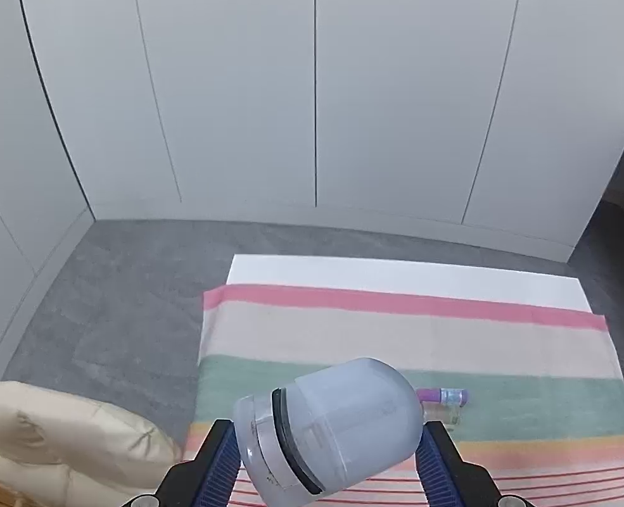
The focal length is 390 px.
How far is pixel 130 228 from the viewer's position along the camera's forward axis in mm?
1354

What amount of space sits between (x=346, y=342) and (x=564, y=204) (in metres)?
1.003

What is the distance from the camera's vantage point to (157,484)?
0.342m

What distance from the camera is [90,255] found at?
1.263 m

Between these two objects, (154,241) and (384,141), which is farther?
(154,241)

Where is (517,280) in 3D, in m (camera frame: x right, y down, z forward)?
(0.303, 0.029, 0.519)

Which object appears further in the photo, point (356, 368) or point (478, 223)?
point (478, 223)

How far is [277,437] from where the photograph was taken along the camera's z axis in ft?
0.327

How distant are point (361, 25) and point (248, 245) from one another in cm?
74.9

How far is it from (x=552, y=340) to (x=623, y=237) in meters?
1.393

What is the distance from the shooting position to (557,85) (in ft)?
2.643

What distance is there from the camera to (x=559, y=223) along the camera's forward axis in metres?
1.097

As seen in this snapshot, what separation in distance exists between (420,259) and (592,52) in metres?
0.829

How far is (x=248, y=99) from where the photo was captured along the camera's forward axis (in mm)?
1020

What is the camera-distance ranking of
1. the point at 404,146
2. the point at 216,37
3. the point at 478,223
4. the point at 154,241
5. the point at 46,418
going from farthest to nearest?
the point at 154,241, the point at 478,223, the point at 404,146, the point at 216,37, the point at 46,418

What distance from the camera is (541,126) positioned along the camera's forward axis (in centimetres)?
90.0

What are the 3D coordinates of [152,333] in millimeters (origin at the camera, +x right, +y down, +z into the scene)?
(-448, 208, 1014)

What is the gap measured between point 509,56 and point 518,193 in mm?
435

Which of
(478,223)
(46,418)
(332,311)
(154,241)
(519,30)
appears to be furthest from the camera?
(154,241)

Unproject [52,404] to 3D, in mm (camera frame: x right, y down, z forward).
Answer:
(-268, 139, 311)

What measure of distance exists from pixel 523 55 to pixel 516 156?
0.309 m

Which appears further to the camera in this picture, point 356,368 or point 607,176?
point 607,176

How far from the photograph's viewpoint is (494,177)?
1.052 meters
